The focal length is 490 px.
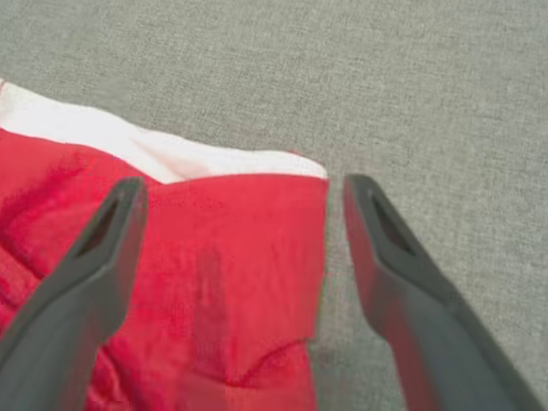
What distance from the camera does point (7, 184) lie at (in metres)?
0.166

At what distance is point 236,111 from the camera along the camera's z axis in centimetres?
22.9

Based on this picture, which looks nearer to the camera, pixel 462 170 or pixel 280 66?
pixel 462 170

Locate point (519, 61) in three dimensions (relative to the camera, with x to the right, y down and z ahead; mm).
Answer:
(110, -65, 228)

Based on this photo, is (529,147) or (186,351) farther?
(529,147)

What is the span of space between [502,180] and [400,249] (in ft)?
0.441

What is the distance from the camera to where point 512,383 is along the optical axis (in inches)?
2.70

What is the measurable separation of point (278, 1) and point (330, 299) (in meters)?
0.156

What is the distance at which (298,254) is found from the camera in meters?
0.167

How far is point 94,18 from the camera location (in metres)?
0.261

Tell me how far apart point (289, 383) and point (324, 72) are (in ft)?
0.462

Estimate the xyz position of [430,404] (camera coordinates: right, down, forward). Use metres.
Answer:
(0.021, 0.027, 0.073)

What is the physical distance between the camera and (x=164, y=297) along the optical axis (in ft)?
0.524

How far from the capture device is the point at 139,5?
262mm

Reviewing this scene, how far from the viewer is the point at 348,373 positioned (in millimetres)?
190

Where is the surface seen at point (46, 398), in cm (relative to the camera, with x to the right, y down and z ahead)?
(-2.9, 2.5, 6.4)

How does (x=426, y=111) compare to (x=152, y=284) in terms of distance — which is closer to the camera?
(x=152, y=284)

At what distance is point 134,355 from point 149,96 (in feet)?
0.427

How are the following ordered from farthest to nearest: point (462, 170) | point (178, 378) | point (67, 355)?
point (462, 170) > point (178, 378) > point (67, 355)

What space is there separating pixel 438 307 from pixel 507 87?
0.177 m

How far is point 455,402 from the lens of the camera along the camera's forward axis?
2.73 inches

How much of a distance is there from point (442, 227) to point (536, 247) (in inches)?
1.33

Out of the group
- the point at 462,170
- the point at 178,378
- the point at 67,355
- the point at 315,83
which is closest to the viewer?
the point at 67,355
